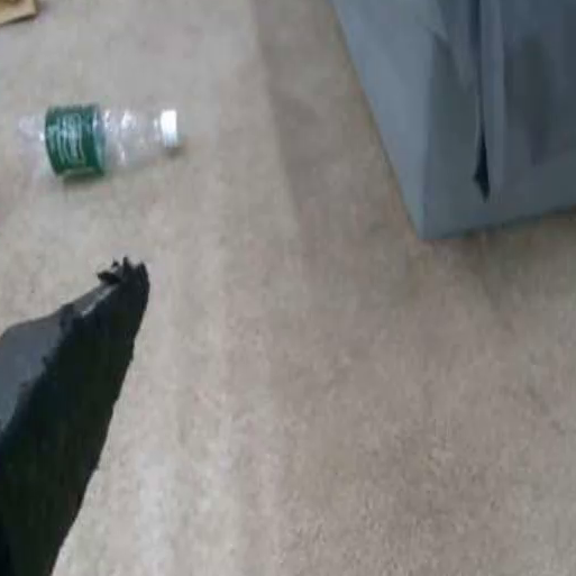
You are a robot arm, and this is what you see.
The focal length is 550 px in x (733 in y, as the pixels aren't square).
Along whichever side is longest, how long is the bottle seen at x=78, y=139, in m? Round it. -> Roughly 0.17 m at its longest.
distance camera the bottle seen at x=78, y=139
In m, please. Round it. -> 0.63 m, roughly.
